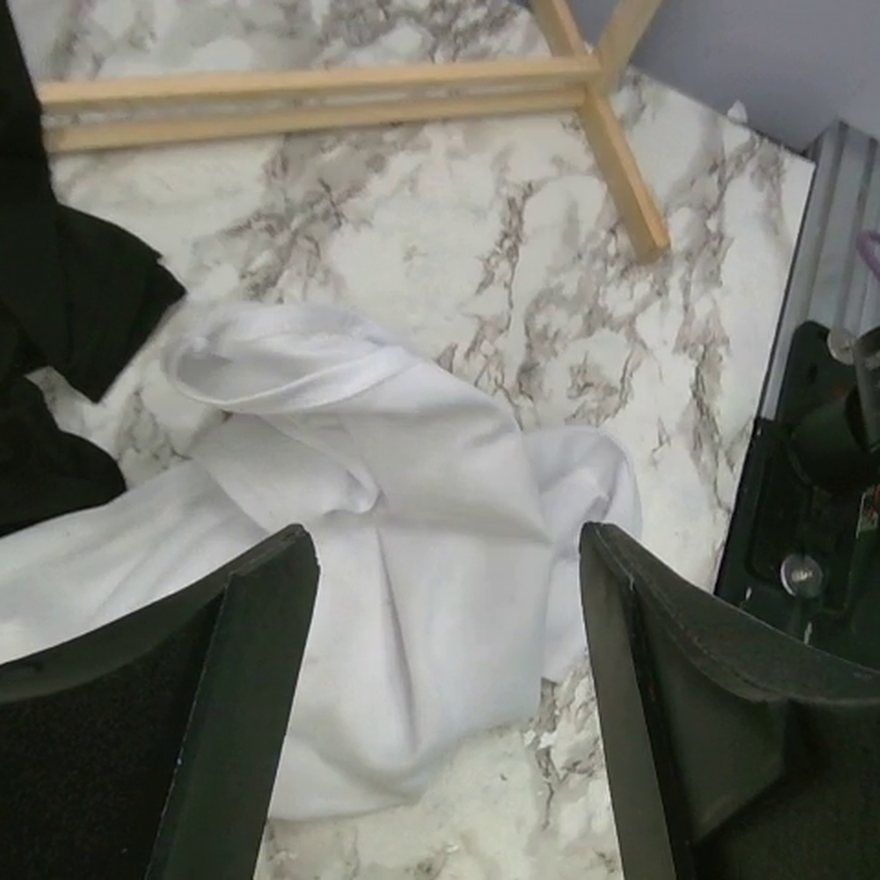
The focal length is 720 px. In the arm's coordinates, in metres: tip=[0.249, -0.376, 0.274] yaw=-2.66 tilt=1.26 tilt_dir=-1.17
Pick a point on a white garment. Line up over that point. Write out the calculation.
White garment: pixel (444, 514)
Where the gripper would land: (353, 650)
Error right in the image ≈ 0.039 m
Error up in the image ≈ 0.064 m
Image right, in the arm's axes = (cos(yaw), sin(yaw)) = (cos(-2.66), sin(-2.66)) = (-0.886, -0.463)
Image up, in the arm's axes = (-sin(yaw), cos(yaw)) = (0.463, -0.886)
Move = error right × image right + error up × image up = 0.039 × (-0.886, -0.463) + 0.064 × (0.463, -0.886) = (-0.005, -0.075) m
Goal = tip + move = (0.249, -0.376) + (-0.005, -0.075) = (0.244, -0.451) m
Length of the move = √((-0.005)² + (-0.075)²) = 0.075 m
Already lined up (within 0.02 m)? 0.075 ≥ 0.02, so no
